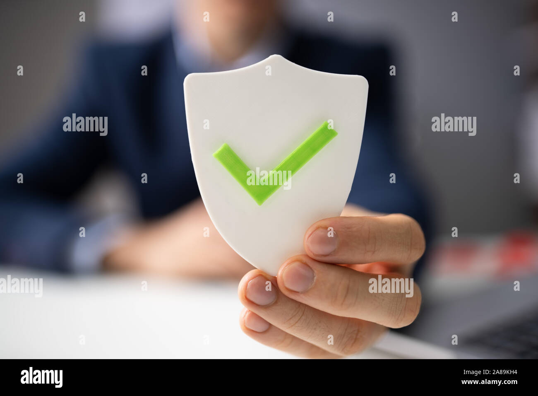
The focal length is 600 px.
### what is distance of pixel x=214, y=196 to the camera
Roughly 22.3 cm.

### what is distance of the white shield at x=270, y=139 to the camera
Roughly 22.3 cm.

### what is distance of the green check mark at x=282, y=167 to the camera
Roughly 22.4 cm.

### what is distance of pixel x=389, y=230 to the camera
Roughly 23.5 cm.

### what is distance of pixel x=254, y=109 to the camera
Roughly 22.2 cm.

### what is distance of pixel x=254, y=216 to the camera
Roughly 22.7 cm.

